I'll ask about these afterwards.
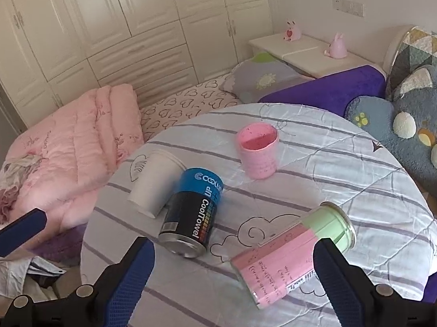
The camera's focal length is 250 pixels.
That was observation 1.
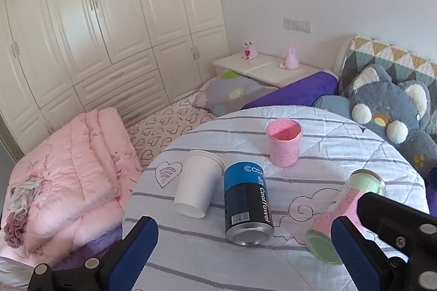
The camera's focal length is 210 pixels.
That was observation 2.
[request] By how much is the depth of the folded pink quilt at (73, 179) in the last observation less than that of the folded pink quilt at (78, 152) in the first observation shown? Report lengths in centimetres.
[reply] 21.2 cm
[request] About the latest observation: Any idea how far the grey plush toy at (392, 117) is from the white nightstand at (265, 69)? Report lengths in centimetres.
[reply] 97.6 cm
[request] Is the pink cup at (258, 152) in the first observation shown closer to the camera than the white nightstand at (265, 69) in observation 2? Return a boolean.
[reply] true
